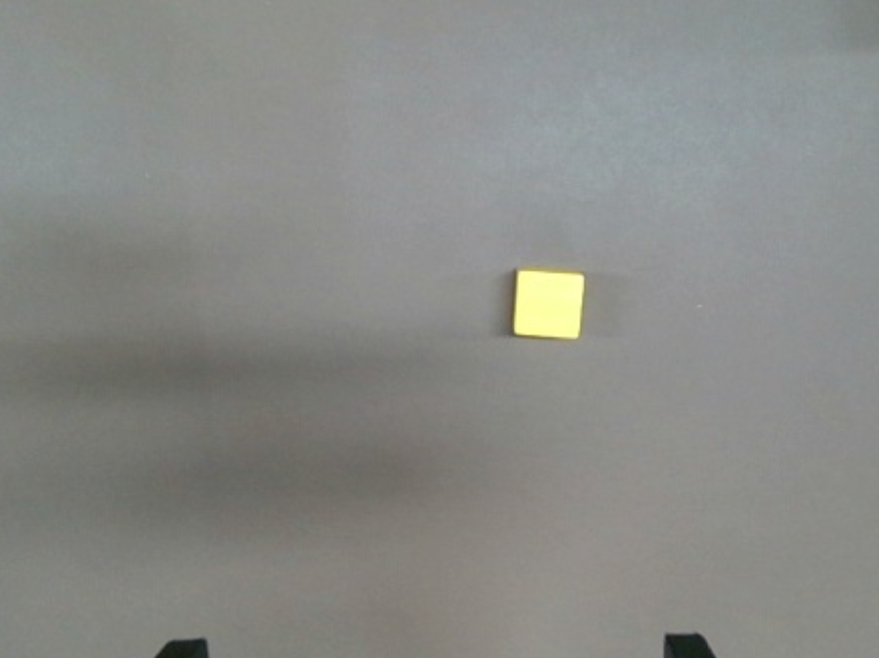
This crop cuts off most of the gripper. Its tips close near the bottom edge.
am I lined up on the yellow block to within 4.1 cm
True or false?
Answer: False.
Would moving the gripper 90 cm in its pointing direction leave it still before the yellow block? True or false?
Answer: False.
